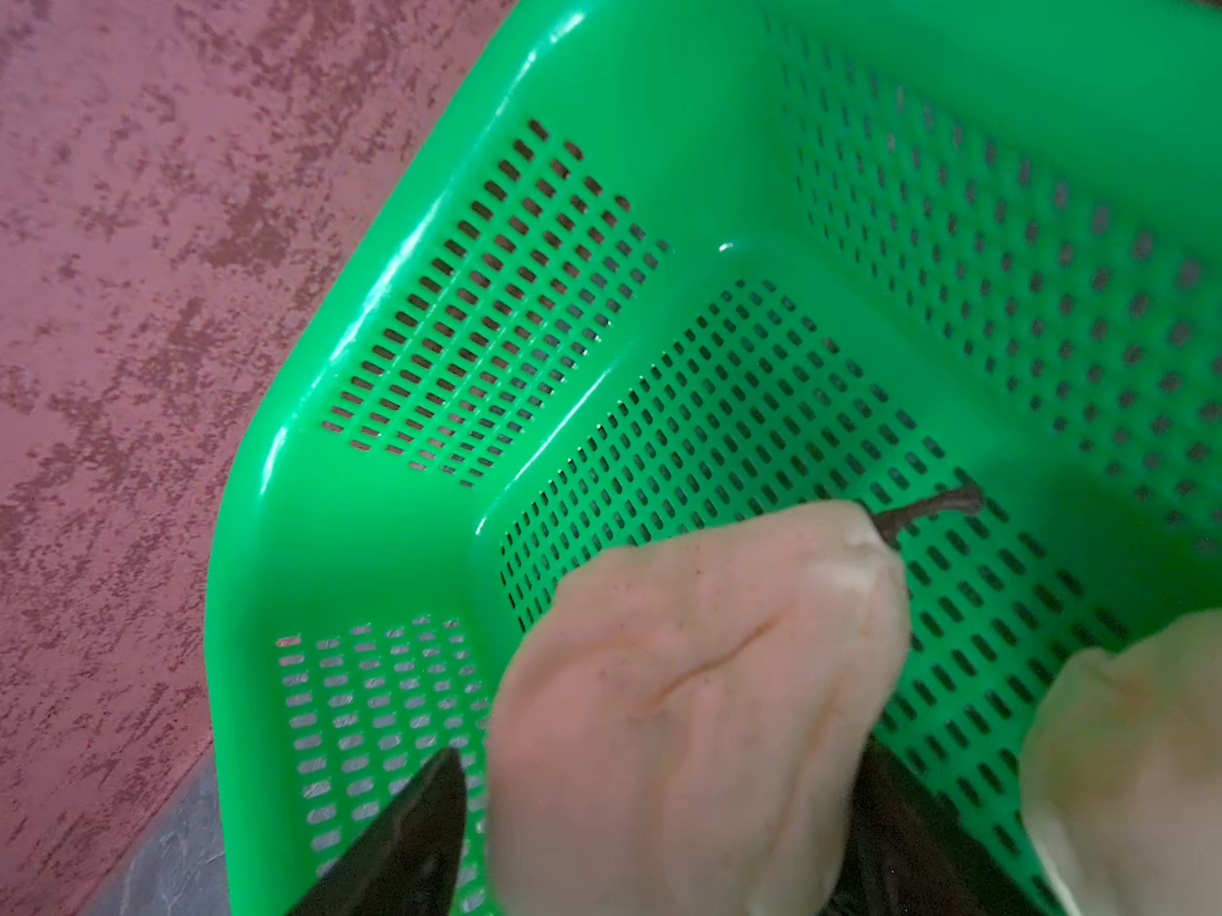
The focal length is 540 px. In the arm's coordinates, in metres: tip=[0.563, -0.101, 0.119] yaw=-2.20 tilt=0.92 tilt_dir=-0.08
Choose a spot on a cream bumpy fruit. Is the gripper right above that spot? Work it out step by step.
Cream bumpy fruit: pixel (700, 671)
Where the gripper would land: (646, 781)
Gap right in the picture: about 0.016 m
Gap up in the picture: about 0.019 m
Picture right, in the arm's axes = (cos(yaw), sin(yaw)) = (cos(-2.20), sin(-2.20)) = (-0.589, -0.808)
Picture up, in the arm's axes = (-sin(yaw), cos(yaw)) = (0.808, -0.589)
Move = gap right * picture right + gap up * picture up = 0.016 * (-0.589, -0.808) + 0.019 * (0.808, -0.589) = (0.006, -0.024) m
Target = tip + move = (0.563, -0.101) + (0.006, -0.024) = (0.569, -0.125) m
Length of the move = sqrt(0.006^2 + (-0.024)^2) = 0.025 m
Lined up (within 0.02 m)? 0.025 >= 0.02, so no
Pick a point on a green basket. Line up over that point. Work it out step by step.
Green basket: pixel (725, 126)
Where the gripper would land: (646, 781)
Gap right in the picture: about 0.003 m
Gap up in the picture: about 0.167 m
Picture right, in the arm's axes = (cos(yaw), sin(yaw)) = (cos(-2.20), sin(-2.20)) = (-0.589, -0.808)
Picture up, in the arm's axes = (-sin(yaw), cos(yaw)) = (0.808, -0.589)
Move = gap right * picture right + gap up * picture up = 0.003 * (-0.589, -0.808) + 0.167 * (0.808, -0.589) = (0.133, -0.101) m
Target = tip + move = (0.563, -0.101) + (0.133, -0.101) = (0.696, -0.202) m
Length of the move = sqrt(0.133^2 + (-0.101)^2) = 0.167 m
Lined up before the move (within 0.02 m)? 0.167 >= 0.02, so no
